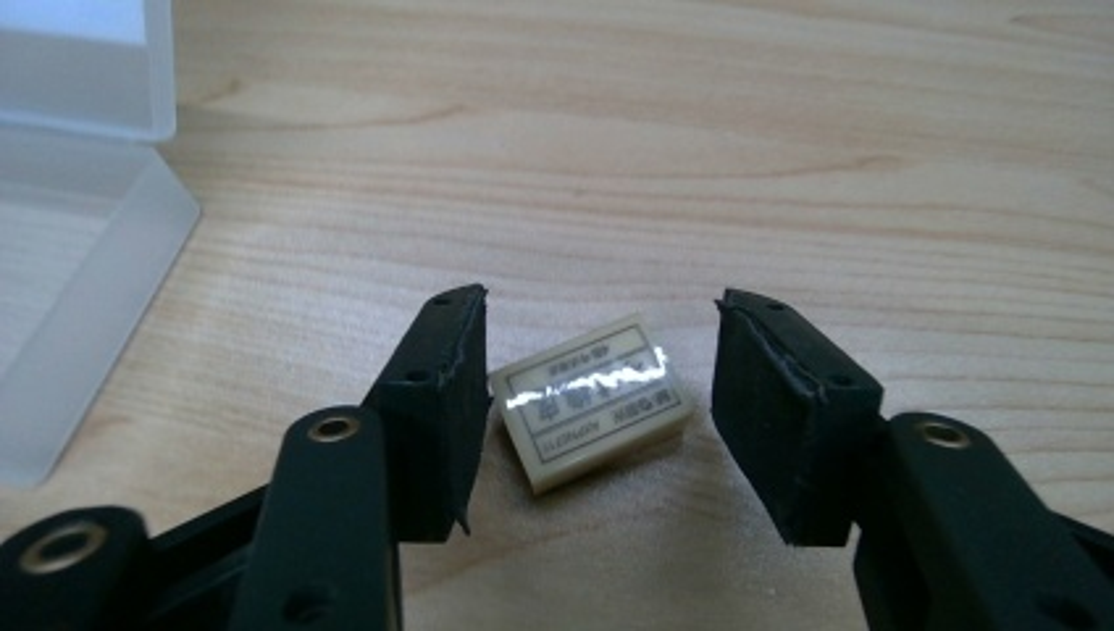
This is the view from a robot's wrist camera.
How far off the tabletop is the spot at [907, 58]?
~0 mm
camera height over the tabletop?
~112 mm
